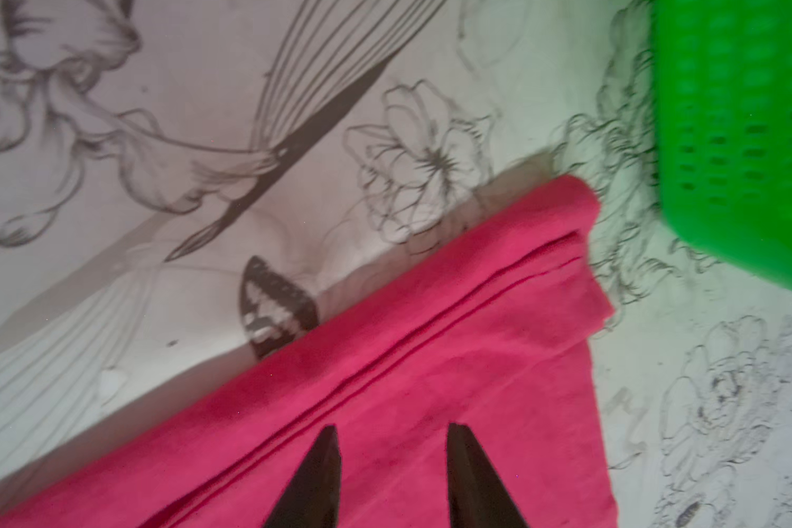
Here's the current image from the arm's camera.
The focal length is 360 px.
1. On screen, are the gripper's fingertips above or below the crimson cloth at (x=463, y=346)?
The gripper's fingertips appear below the crimson cloth at (x=463, y=346) in the camera image.
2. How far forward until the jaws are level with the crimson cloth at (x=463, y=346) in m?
Estimated 0.039 meters.
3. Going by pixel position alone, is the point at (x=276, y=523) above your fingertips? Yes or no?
No.
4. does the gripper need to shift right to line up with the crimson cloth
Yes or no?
yes
